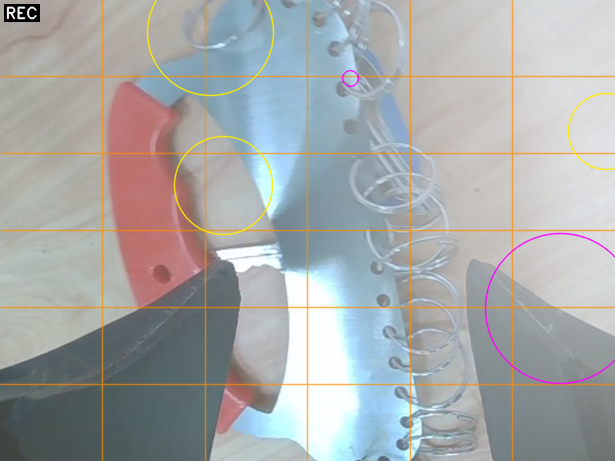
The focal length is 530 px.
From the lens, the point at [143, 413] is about 88 millimetres away.
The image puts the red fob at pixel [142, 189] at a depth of 170 millimetres.
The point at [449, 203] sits 150 millimetres from the camera.
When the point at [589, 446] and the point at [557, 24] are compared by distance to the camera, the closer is the point at [589, 446].
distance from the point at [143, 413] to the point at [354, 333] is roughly 87 millimetres
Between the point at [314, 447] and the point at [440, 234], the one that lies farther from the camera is the point at [314, 447].
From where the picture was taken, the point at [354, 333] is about 165 millimetres away.
